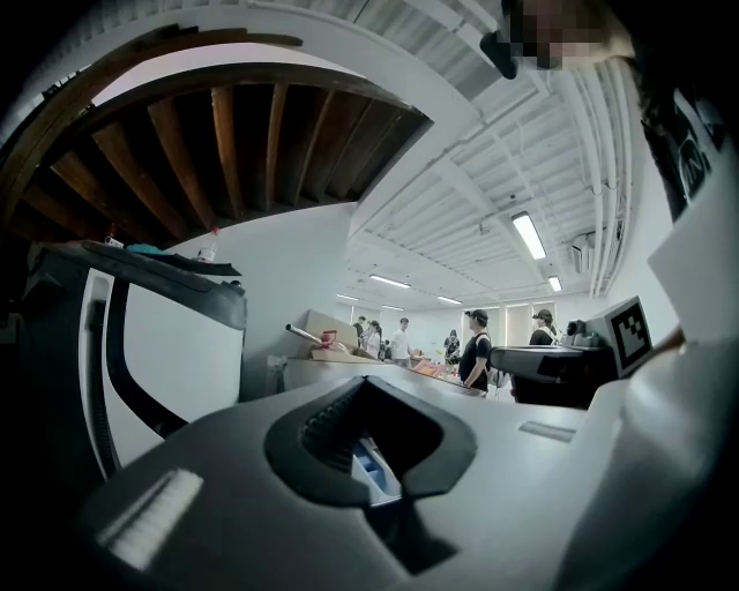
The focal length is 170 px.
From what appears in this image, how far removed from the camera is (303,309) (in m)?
1.67

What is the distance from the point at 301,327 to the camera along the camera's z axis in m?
1.65

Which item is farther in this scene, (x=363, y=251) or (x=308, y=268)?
(x=363, y=251)

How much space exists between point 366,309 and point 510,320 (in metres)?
5.16

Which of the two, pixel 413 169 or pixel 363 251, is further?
pixel 363 251

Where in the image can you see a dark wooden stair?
(230,149)

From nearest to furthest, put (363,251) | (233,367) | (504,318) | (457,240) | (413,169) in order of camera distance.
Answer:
(233,367) < (413,169) < (457,240) < (363,251) < (504,318)

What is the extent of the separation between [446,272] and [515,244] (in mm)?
1975

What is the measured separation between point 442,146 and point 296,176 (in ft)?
3.87

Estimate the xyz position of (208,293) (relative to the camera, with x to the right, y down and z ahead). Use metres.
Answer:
(-0.360, -0.001, 0.321)

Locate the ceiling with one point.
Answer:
(462,68)

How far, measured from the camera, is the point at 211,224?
1174 mm

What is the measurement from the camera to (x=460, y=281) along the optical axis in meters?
4.55

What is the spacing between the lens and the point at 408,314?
6.46 meters

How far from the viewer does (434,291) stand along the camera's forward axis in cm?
556.0

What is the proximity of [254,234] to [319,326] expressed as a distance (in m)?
1.07

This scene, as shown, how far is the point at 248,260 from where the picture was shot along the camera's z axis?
141.1 cm

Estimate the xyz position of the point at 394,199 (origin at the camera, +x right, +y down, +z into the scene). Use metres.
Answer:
(0.308, -1.023, 1.731)

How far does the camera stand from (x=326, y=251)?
184.2cm
